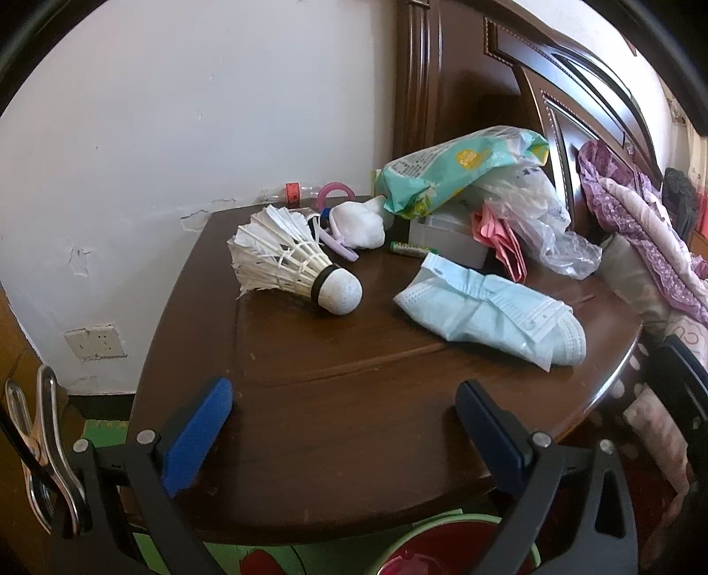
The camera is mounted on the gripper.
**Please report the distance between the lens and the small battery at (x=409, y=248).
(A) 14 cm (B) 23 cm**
B

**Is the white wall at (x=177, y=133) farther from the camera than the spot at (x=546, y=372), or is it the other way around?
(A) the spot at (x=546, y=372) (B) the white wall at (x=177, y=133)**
B

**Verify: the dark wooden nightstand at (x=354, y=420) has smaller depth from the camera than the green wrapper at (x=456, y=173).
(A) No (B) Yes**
B

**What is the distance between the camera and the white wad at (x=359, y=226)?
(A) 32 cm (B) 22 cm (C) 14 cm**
B

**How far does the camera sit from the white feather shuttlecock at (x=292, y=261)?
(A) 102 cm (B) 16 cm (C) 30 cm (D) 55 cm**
B

